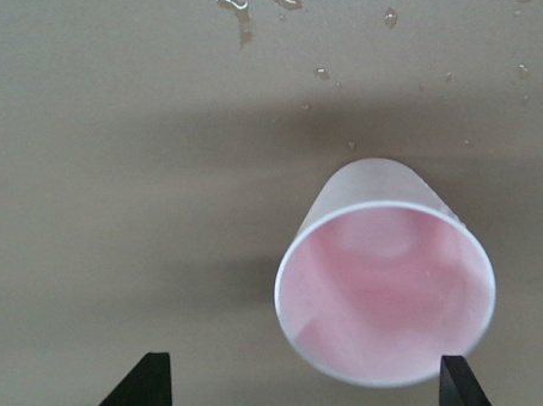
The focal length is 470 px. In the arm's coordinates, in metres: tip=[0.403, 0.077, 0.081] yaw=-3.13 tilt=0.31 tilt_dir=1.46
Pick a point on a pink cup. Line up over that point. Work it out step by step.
Pink cup: at (368, 324)
Going straight down, the gripper lands at: (307, 361)
Gap right in the picture ~ 0.022 m
Gap up in the picture ~ -0.004 m
Picture right, in the arm's axes = (cos(yaw), sin(yaw)) = (cos(-3.13), sin(-3.13)) = (-1.000, -0.012)
Picture up, in the arm's axes = (-sin(yaw), cos(yaw)) = (0.012, -1.000)
Move = gap right * picture right + gap up * picture up = 0.022 * (-1.000, -0.012) + (-0.004) * (0.012, -1.000) = (-0.022, 0.004) m
Target = tip + move = (0.403, 0.077) + (-0.022, 0.004) = (0.381, 0.081) m
Distance to move = sqrt((-0.022)**2 + 0.004**2) = 0.022 m
Lined up before the move (within 0.02 m)? 0.022 >= 0.02, so no
